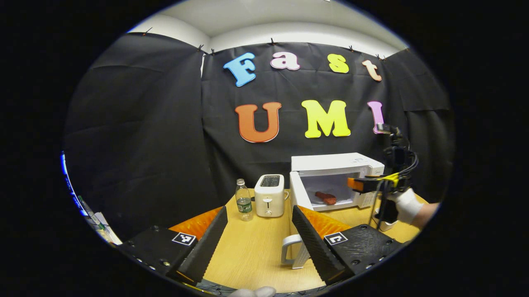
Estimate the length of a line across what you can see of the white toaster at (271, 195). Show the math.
Actual span: about 11.6 cm
Opposite edges: (254, 195), (284, 195)
Span in pixels = 284 - 254 = 30 px
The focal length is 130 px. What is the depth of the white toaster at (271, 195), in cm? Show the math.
Depth = focal length * actual span / span in pixels = 130 * 11.6 / 30 = 50.3 cm
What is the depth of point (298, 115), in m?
0.82
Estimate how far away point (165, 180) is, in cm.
58.5
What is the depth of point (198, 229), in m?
0.08
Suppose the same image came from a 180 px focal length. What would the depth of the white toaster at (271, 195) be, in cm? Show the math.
Depth = focal length * actual span / span in pixels = 180 * 11.6 / 30 = 69.6 cm
